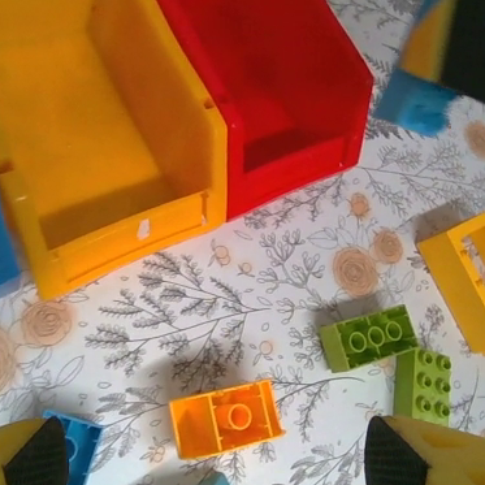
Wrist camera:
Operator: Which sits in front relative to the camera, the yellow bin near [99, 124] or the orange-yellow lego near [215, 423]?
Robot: The orange-yellow lego
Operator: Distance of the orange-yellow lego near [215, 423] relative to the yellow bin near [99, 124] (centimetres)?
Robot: 20.1 cm
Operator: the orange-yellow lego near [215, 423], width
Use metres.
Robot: 0.030 m
